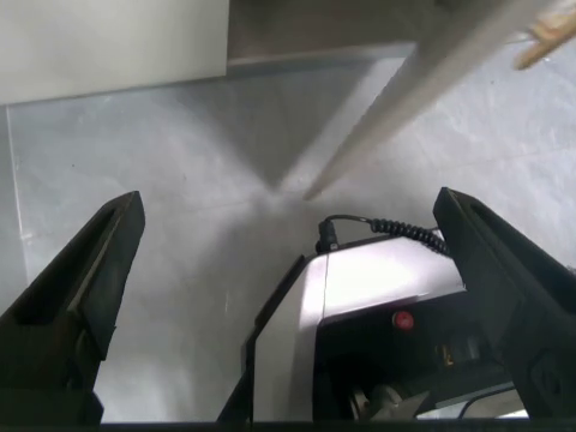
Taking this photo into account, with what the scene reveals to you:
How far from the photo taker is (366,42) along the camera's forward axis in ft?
2.504

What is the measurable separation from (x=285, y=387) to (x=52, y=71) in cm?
58.0

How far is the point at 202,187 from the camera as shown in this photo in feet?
2.635

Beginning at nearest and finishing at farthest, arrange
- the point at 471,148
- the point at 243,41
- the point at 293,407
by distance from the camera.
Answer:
the point at 293,407 → the point at 243,41 → the point at 471,148

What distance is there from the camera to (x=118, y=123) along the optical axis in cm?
78.9

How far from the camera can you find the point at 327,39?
0.751 meters

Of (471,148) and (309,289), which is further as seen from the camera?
(471,148)

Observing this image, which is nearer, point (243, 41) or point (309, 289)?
point (309, 289)

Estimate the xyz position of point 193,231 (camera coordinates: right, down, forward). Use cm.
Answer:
(-19.3, 3.0, 78.7)

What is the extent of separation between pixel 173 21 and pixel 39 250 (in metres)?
0.510

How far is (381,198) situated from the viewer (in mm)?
862

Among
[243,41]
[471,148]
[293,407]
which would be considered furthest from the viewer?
[471,148]

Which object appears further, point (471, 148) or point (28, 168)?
point (471, 148)

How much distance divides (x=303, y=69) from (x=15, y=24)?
0.555m

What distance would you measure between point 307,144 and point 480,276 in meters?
0.758

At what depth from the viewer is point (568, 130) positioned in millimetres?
970

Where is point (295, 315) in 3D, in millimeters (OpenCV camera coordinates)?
(10, 139, 551)

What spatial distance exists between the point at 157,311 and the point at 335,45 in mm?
617

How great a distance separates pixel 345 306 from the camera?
56.6 centimetres

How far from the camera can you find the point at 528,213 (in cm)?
91.5

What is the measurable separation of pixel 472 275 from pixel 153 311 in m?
0.729

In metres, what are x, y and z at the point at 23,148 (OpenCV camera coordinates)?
(-0.532, -0.137, 0.749)

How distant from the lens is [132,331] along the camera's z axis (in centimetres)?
74.0
